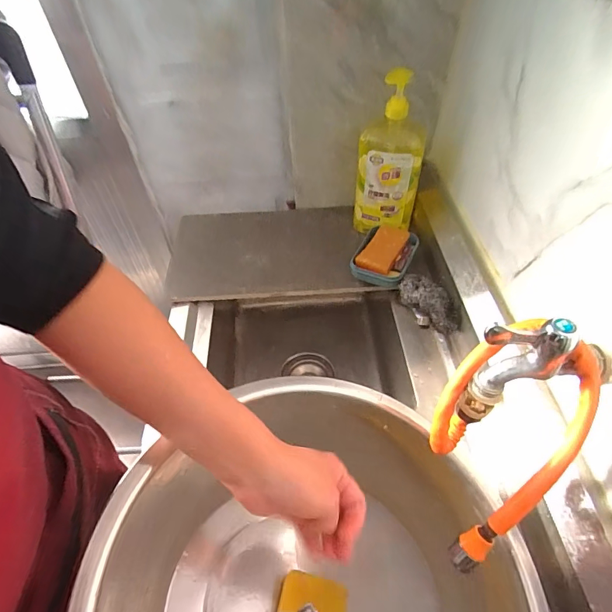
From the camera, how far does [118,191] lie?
108.9 cm

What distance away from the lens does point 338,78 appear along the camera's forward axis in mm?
763

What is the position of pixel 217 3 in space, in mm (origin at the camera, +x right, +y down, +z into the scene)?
(-162, -555, 771)

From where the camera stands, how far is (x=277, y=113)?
0.91 meters

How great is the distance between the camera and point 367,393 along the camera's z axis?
0.46m

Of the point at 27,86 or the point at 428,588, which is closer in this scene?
the point at 428,588

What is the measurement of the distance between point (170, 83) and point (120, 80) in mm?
104

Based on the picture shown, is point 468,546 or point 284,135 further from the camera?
point 284,135

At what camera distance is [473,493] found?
1.378 ft

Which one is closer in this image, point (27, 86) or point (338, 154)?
point (27, 86)

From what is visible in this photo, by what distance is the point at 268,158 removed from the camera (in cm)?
101.5

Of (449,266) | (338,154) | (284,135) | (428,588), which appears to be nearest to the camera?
(428,588)

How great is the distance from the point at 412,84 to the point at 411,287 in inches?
13.62

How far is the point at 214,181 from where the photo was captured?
3.528 feet

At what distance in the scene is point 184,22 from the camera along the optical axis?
791mm

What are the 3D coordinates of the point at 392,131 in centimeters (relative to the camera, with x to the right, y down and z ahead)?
(15.1, -30.2, 71.6)

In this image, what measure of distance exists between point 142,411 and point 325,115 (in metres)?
0.70

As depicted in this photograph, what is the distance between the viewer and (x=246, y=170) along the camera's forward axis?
1044mm

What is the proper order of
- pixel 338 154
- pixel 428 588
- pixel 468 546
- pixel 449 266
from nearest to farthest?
pixel 468 546
pixel 428 588
pixel 449 266
pixel 338 154

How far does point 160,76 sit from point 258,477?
866 millimetres

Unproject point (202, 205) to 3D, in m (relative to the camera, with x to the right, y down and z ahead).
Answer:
(-0.280, -0.270, 1.118)

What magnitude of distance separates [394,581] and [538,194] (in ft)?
1.57

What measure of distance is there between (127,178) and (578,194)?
100.1 cm
